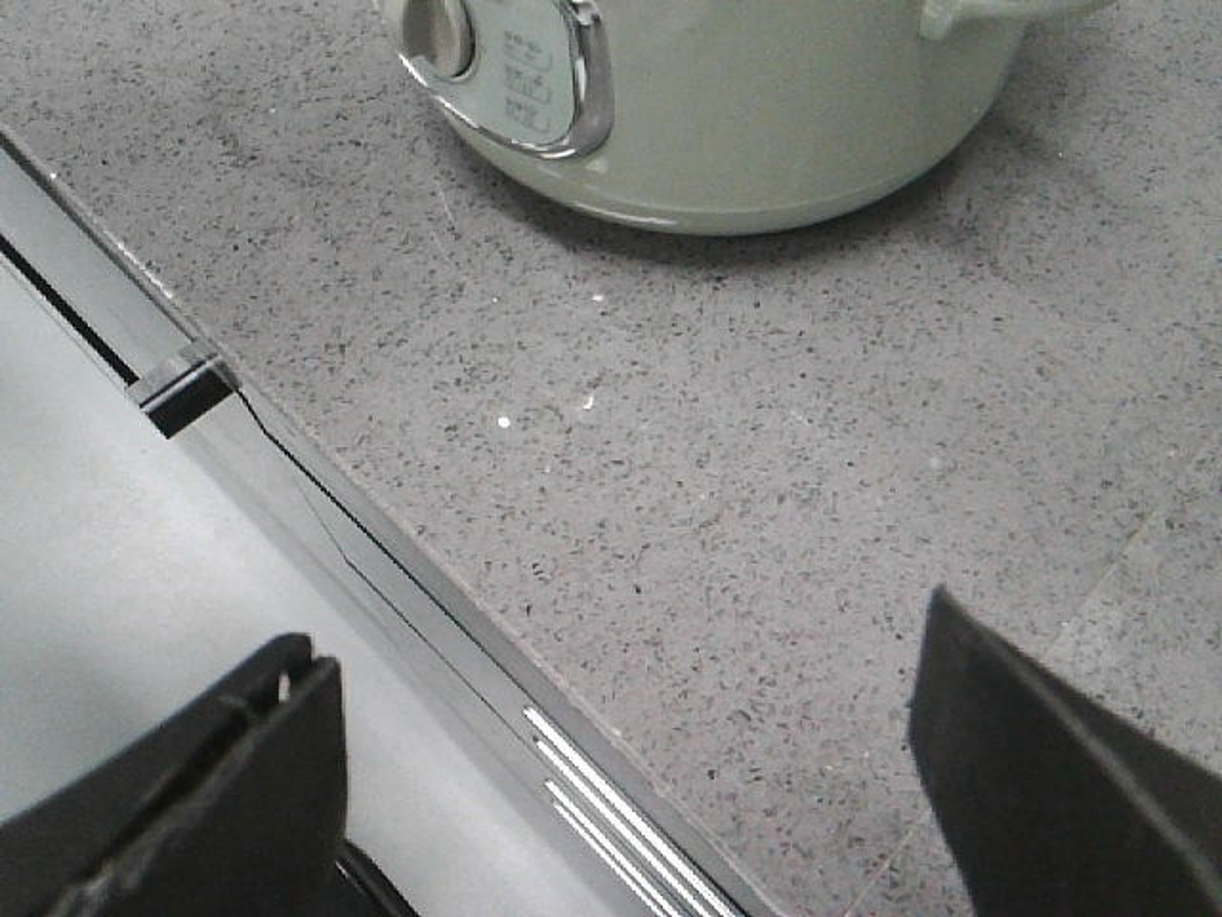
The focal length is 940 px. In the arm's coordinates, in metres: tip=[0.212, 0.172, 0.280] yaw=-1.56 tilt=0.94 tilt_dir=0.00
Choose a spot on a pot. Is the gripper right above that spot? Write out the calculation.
Pot: at (673, 115)
Where the gripper would land: (623, 890)
Offset right in the picture ≈ 0.019 m
Offset up in the picture ≈ 0.205 m
Picture right, in the arm's axes = (cos(yaw), sin(yaw)) = (cos(-1.56), sin(-1.56)) = (0.011, -1.000)
Picture up, in the arm's axes = (-sin(yaw), cos(yaw)) = (1.000, 0.011)
Move = offset right * picture right + offset up * picture up = 0.019 * (0.011, -1.000) + 0.205 * (1.000, 0.011) = (0.205, -0.017) m
Goal = tip + move = (0.212, 0.172) + (0.205, -0.017) = (0.417, 0.155) m
Length of the move = sqrt(0.205^2 + (-0.017)^2) = 0.206 m
Lined up (within 0.02 m)? 0.206 >= 0.02, so no
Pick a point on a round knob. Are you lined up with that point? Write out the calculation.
Round knob: at (434, 33)
Where the gripper would land: (623, 890)
Offset right in the picture ≈ -0.054 m
Offset up in the picture ≈ 0.233 m
Picture right, in the arm's axes = (cos(yaw), sin(yaw)) = (cos(-1.56), sin(-1.56)) = (0.011, -1.000)
Picture up, in the arm's axes = (-sin(yaw), cos(yaw)) = (1.000, 0.011)
Move = offset right * picture right + offset up * picture up = -0.054 * (0.011, -1.000) + 0.233 * (1.000, 0.011) = (0.232, 0.057) m
Goal = tip + move = (0.212, 0.172) + (0.232, 0.057) = (0.444, 0.229) m
Length of the move = sqrt(0.232^2 + 0.057^2) = 0.239 m
Lined up (within 0.02 m)? 0.239 >= 0.02, so no
